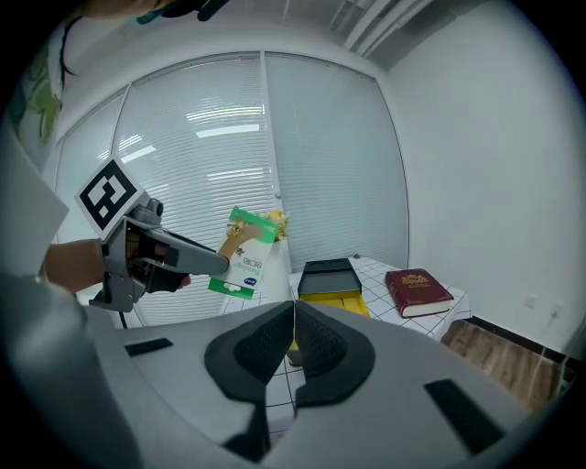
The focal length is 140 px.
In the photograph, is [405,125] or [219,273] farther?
[405,125]

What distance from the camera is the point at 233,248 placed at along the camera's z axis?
0.601 ft

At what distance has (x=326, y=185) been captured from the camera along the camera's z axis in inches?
31.02

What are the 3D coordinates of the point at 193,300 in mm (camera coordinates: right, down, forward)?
(-570, 385, 637)

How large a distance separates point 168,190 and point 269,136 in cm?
63.3

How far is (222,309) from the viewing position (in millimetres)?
469

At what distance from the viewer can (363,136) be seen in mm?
827

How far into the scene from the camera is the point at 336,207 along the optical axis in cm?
81.5

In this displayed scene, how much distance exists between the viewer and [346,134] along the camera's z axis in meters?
0.79

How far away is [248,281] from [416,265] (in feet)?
4.71

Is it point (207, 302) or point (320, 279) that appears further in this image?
point (207, 302)

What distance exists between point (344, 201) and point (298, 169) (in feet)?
1.14

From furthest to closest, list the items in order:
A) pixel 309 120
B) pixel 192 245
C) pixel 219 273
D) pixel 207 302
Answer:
1. pixel 309 120
2. pixel 207 302
3. pixel 219 273
4. pixel 192 245

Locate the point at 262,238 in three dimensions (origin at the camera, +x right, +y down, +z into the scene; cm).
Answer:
(-4.7, 0.8, 19.9)

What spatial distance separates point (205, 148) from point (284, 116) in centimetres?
49.3

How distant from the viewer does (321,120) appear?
2.441 feet

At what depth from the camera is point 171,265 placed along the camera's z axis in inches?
4.70

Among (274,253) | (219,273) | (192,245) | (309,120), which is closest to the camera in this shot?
(192,245)

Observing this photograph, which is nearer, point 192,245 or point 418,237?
point 192,245

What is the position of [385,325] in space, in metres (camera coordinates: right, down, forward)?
(0.052, 0.053, 0.062)

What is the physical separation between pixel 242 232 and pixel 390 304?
18.67 inches

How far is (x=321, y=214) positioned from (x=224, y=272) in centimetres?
69.0

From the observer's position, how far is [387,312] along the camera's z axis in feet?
1.08
